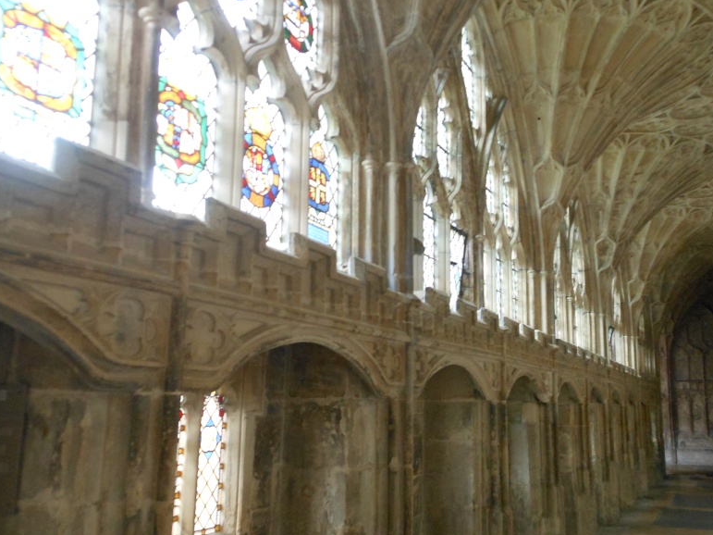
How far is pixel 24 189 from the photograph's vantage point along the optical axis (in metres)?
3.42

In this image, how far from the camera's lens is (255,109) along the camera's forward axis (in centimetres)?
586

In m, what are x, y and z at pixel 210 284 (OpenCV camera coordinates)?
(-0.90, 0.10, 4.54)

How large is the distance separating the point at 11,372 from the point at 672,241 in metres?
22.4

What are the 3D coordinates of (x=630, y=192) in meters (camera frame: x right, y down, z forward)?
(6.61, -1.80, 17.20)

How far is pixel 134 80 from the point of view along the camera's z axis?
14.4 ft

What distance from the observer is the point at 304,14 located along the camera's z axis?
662 cm

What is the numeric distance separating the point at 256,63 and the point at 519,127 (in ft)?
24.1

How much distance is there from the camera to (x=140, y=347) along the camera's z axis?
401cm

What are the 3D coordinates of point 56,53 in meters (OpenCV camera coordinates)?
(-1.68, -1.21, 4.18)

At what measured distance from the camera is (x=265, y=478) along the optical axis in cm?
621

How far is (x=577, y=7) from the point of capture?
10830 millimetres

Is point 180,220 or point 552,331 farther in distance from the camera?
point 552,331

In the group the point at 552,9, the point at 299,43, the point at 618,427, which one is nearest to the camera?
the point at 299,43

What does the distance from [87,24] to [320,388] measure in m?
3.50

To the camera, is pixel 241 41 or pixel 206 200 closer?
pixel 206 200

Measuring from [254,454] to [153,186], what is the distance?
259 cm

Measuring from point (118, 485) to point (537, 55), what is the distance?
964 centimetres

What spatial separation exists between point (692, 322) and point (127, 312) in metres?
33.6

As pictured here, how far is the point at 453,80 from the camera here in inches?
371

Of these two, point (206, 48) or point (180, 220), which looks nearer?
point (180, 220)

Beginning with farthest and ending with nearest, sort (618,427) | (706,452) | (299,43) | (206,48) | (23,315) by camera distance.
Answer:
(706,452) → (618,427) → (299,43) → (206,48) → (23,315)

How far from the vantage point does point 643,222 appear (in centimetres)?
1821
